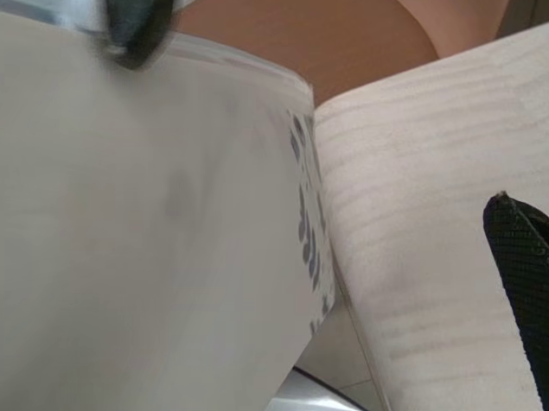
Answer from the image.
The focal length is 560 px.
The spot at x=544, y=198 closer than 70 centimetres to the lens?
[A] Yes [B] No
[A]
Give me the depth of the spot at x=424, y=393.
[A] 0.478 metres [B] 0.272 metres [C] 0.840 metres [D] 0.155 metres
[B]
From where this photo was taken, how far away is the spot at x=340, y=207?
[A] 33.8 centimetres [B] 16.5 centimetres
[A]
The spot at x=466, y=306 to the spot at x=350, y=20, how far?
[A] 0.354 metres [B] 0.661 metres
[B]
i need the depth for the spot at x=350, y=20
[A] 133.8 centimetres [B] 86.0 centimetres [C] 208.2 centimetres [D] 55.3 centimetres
[B]
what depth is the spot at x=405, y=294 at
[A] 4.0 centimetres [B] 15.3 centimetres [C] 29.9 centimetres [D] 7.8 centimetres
[C]
